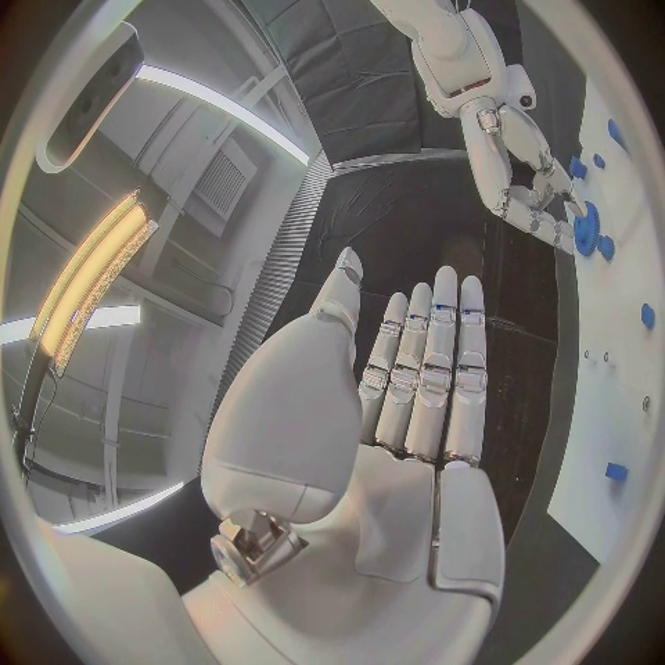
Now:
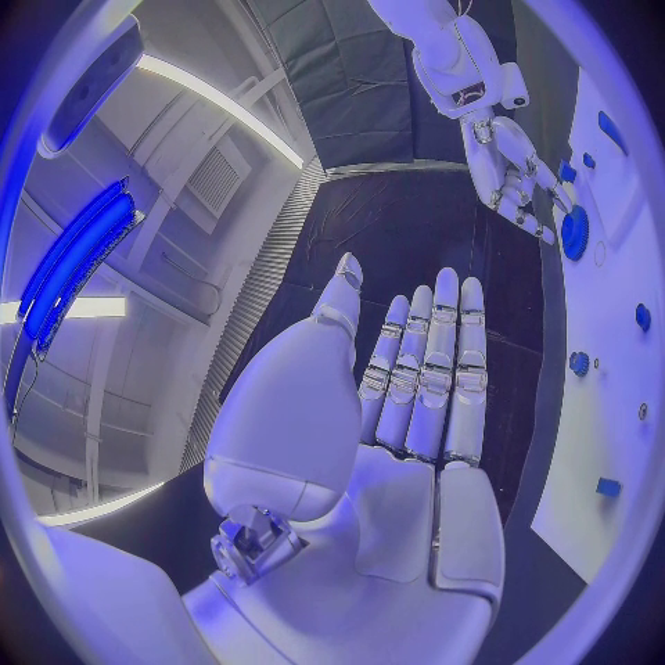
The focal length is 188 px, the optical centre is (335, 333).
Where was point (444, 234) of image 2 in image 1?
[455, 225]
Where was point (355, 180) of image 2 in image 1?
[363, 174]
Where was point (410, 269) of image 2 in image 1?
[423, 261]
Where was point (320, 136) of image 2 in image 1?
[326, 132]
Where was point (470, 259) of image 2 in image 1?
[482, 250]
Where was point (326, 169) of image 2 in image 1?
[333, 164]
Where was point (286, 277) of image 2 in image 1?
[298, 276]
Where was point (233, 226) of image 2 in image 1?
[242, 227]
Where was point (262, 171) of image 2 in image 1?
[268, 170]
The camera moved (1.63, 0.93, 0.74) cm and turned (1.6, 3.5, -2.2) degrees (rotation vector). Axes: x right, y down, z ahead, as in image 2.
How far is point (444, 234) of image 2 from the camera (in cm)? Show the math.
Match in image 1: (455, 225)
Lens distortion: too large to triangulate
Estimated depth ~ 76.3 cm
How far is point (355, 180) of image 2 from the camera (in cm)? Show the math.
Match in image 1: (363, 174)
Lens distortion: too large to triangulate
Estimated depth ~ 118.6 cm
